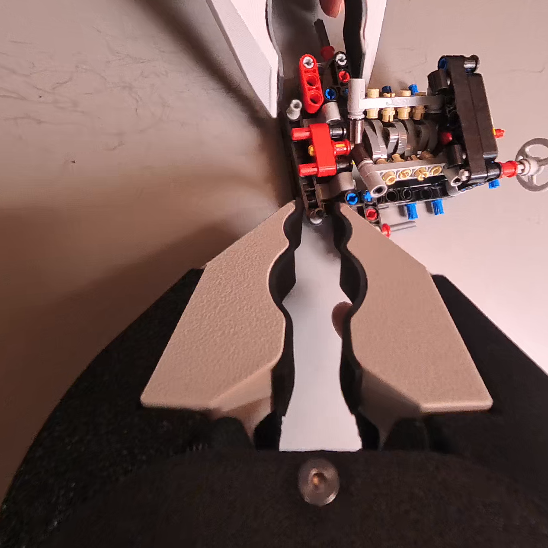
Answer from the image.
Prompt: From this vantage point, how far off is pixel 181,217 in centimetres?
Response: The depth is 16.5 centimeters.

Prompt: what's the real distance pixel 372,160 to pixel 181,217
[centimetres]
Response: That's roughly 9.0 centimeters.

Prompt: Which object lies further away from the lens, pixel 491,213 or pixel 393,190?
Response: It's pixel 491,213.

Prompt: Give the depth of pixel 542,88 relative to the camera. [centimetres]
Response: Somewhere near 18.4 centimeters.

